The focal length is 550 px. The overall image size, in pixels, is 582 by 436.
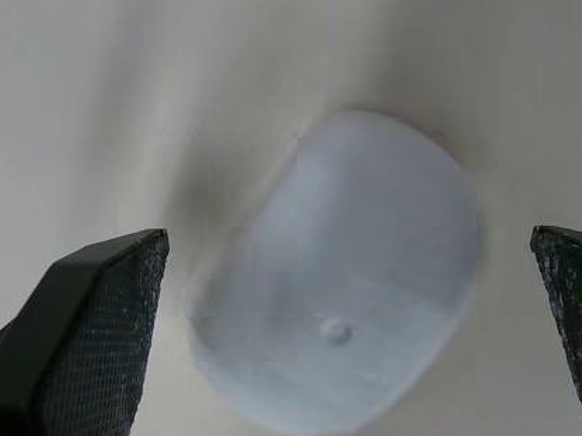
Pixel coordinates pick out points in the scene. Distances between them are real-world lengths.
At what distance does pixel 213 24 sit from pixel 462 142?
0.174ft

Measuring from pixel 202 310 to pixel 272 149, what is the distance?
0.035 m

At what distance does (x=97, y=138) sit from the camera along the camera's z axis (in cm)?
11.1

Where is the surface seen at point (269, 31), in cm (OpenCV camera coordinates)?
(-0.4, -3.6, 10.6)

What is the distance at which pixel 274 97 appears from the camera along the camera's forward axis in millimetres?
107

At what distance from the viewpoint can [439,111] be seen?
104 millimetres

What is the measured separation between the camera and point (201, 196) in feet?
0.361

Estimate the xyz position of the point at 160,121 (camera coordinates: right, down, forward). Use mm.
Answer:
(-26, -19, 110)

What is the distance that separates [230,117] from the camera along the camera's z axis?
0.355 feet

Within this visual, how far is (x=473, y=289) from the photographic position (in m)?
0.099

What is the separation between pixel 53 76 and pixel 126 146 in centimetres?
2.0

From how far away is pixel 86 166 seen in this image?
0.366 feet

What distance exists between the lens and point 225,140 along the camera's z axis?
0.109 meters

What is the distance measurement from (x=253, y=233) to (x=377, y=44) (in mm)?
44

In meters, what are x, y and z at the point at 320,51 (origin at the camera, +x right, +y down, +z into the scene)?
(0.006, -0.032, 0.106)

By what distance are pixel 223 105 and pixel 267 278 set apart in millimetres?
35

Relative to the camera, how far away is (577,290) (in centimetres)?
8.5

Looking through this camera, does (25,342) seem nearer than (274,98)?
Yes

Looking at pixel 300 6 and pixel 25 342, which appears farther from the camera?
pixel 300 6

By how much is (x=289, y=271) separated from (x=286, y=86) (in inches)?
1.41
